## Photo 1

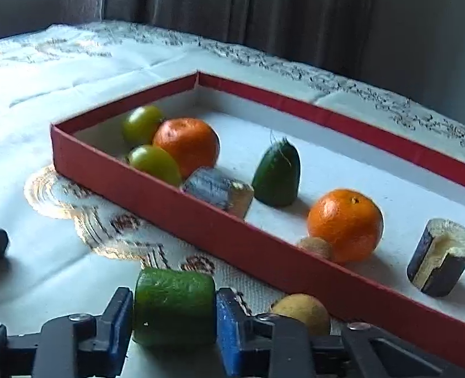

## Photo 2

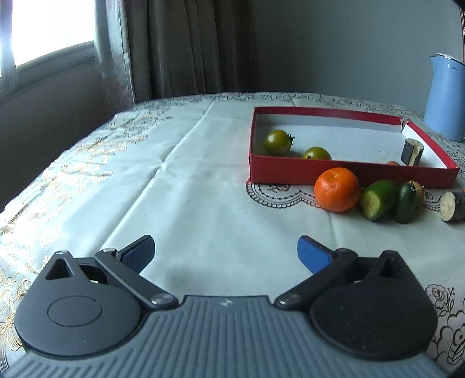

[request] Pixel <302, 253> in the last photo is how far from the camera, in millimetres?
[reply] 134 mm.
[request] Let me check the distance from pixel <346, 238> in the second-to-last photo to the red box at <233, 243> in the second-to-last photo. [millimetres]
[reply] 62 mm.
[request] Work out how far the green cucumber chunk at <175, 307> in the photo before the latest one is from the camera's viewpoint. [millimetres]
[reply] 138 mm.
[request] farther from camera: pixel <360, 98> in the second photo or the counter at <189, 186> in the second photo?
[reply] Pixel <360, 98> in the second photo.
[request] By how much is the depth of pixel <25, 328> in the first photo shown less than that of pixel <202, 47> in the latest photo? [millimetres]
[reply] 653 mm.
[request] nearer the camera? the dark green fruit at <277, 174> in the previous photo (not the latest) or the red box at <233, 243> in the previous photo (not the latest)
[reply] The red box.
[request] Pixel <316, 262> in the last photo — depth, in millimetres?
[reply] 112 mm.
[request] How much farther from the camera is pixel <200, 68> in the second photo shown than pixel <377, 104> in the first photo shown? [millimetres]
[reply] 336 mm.
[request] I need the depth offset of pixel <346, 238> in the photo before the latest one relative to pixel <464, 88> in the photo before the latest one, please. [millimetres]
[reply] -790 mm.
